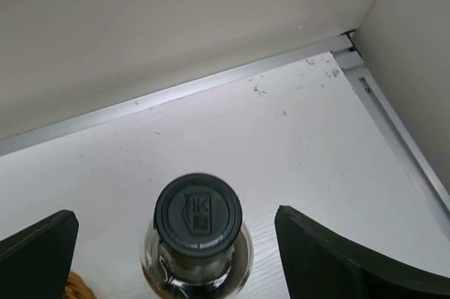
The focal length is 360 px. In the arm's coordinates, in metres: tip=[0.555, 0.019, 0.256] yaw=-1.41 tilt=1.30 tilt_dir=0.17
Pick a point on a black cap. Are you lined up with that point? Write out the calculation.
Black cap: pixel (197, 213)
Where the gripper would land if lowered vertically: (175, 216)
Error right in the image ≈ 0.010 m
Error up in the image ≈ -0.008 m
Image right, in the arm's axes = (cos(yaw), sin(yaw)) = (cos(-1.41), sin(-1.41)) = (0.160, -0.987)
Image up, in the arm's axes = (-sin(yaw), cos(yaw)) = (0.987, 0.160)
Move = error right × image right + error up × image up = 0.010 × (0.160, -0.987) + (-0.008) × (0.987, 0.160) = (-0.006, -0.011) m
Goal = tip + move = (0.555, 0.019) + (-0.006, -0.011) = (0.549, 0.008) m
Distance to move = √((-0.006)² + (-0.011)²) = 0.013 m
Lined up (within 0.02 m)? 0.013 < 0.02, so yes
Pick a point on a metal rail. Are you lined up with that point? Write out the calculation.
Metal rail: pixel (167, 98)
Where the gripper would land if lowered vertically: (175, 216)
Error right in the image ≈ -0.024 m
Error up in the image ≈ 0.218 m
Image right, in the arm's axes = (cos(yaw), sin(yaw)) = (cos(-1.41), sin(-1.41)) = (0.160, -0.987)
Image up, in the arm's axes = (-sin(yaw), cos(yaw)) = (0.987, 0.160)
Move = error right × image right + error up × image up = -0.024 × (0.160, -0.987) + 0.218 × (0.987, 0.160) = (0.211, 0.059) m
Goal = tip + move = (0.555, 0.019) + (0.211, 0.059) = (0.766, 0.078) m
Distance to move = √(0.211² + 0.059²) = 0.219 m
Lined up (within 0.02 m)? 0.219 ≥ 0.02, so no
